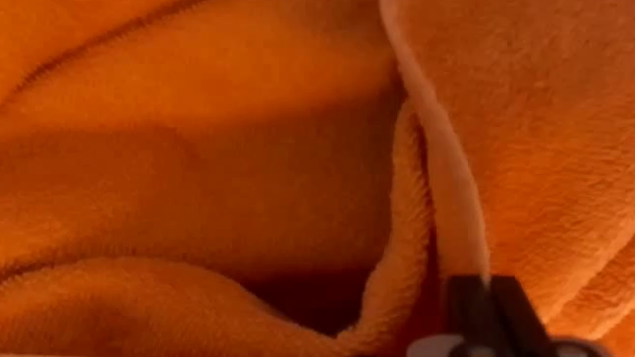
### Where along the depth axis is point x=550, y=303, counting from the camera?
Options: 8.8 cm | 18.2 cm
18.2 cm

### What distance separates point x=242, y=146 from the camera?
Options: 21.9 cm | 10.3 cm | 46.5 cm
21.9 cm

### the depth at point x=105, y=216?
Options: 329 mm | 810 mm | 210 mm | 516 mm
210 mm

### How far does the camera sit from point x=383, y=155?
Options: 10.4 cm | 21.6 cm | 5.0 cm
21.6 cm

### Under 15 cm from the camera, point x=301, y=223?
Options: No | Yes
No

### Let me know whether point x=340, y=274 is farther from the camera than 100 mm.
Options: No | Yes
Yes

